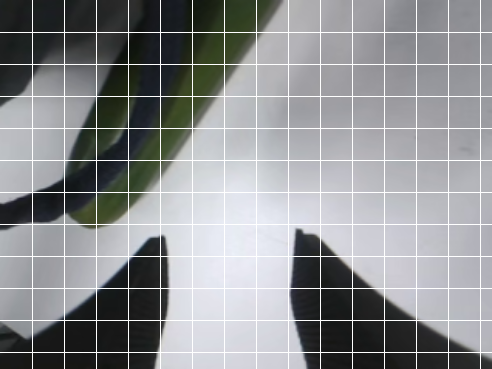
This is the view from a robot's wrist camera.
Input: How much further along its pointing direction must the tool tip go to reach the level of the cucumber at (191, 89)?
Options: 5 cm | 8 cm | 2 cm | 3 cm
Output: 8 cm
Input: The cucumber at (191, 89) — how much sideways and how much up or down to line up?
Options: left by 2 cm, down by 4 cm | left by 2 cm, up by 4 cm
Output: left by 2 cm, up by 4 cm
